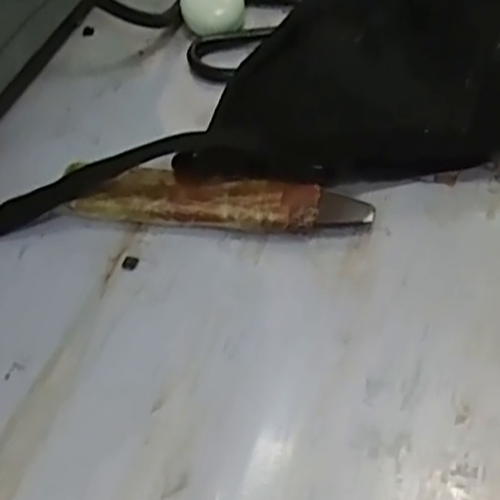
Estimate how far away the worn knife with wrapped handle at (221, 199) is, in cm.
39.5
